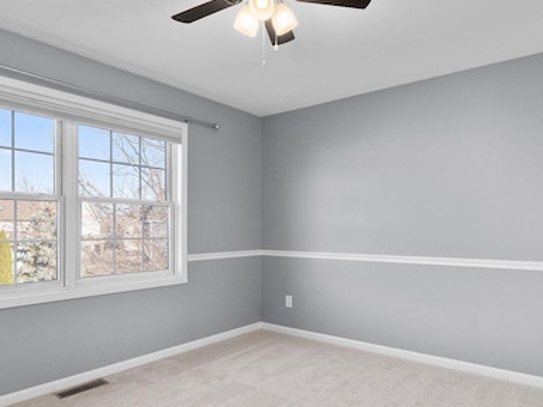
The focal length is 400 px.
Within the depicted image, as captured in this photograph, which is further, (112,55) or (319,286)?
(319,286)

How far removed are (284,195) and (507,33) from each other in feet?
8.52

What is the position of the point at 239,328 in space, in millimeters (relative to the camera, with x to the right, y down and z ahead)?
(-346, 1401, 4338)

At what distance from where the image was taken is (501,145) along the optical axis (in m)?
3.07

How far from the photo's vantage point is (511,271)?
2.95 metres

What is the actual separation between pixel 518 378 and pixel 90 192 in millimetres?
3673

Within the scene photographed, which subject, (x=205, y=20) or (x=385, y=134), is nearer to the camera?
(x=205, y=20)

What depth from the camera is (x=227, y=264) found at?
4.30 meters

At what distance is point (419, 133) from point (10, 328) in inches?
139

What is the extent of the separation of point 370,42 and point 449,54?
0.65 m

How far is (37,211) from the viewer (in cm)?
304

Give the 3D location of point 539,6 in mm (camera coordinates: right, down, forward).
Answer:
(1598, -1167, 2322)

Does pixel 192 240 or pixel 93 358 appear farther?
pixel 192 240

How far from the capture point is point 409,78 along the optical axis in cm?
350

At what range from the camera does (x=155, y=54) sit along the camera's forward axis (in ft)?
10.5

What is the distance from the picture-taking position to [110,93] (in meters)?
3.40

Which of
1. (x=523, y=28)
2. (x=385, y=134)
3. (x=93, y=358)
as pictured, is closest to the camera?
(x=523, y=28)

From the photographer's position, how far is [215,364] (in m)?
3.41

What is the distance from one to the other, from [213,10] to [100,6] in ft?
2.99

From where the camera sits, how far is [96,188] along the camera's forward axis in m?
3.37

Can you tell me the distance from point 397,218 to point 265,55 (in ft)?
6.01

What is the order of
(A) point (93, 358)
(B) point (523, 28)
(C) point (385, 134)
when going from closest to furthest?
1. (B) point (523, 28)
2. (A) point (93, 358)
3. (C) point (385, 134)

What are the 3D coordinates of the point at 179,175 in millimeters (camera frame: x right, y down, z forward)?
(-855, -255, 3870)
